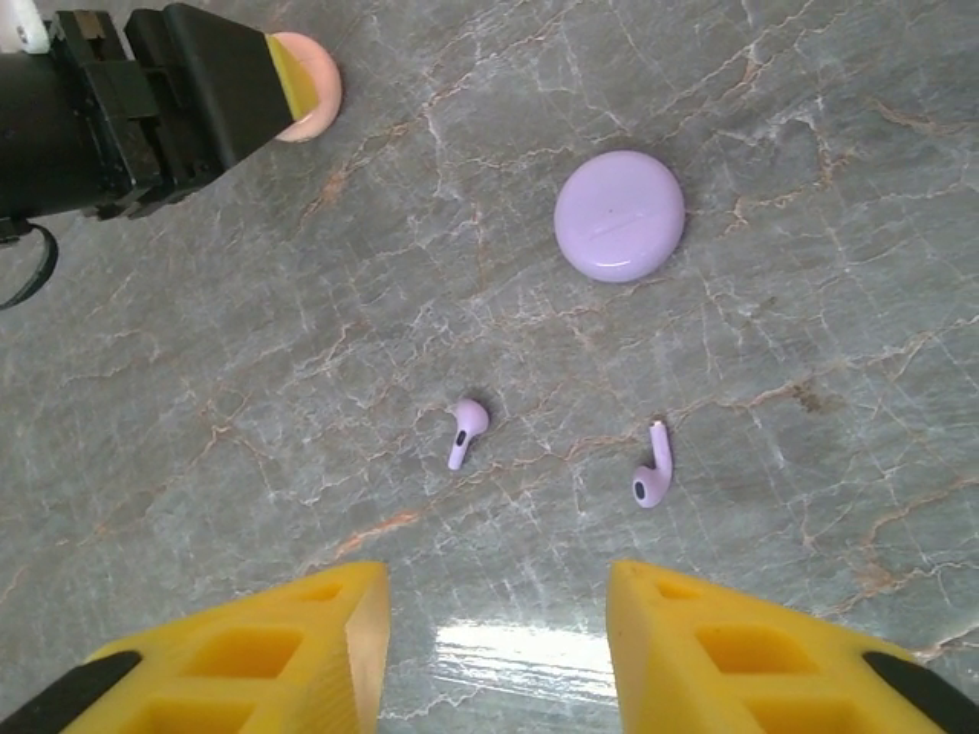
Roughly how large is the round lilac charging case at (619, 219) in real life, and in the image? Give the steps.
Physical size ≈ 4.9 cm
Endpoints: (619, 152), (619, 282)
Size in pixels = 282 - 152 = 130 px
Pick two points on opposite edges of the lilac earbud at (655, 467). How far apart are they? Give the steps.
Physical size ≈ 2.9 cm
Endpoints: (642, 505), (668, 434)
Size in pixels = √((668 - 642)² + (505 - 434)²) = 76 px
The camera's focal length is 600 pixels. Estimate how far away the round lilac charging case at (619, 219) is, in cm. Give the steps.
Depth = focal length · physical size / size in pixels = 600 · 4.9 / 130 = 22.6 cm
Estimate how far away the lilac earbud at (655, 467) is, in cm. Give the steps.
Depth = focal length · physical size / size in pixels = 600 · 2.9 / 76 = 22.9 cm
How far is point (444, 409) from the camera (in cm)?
27.4
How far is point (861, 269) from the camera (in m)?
0.206
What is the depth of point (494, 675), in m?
0.263
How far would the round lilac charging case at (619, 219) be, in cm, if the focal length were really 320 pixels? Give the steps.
Depth = focal length · physical size / size in pixels = 320 · 4.9 / 130 = 12.1 cm
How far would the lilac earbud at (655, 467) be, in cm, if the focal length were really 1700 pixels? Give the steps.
Depth = focal length · physical size / size in pixels = 1700 · 2.9 / 76 = 64.9 cm
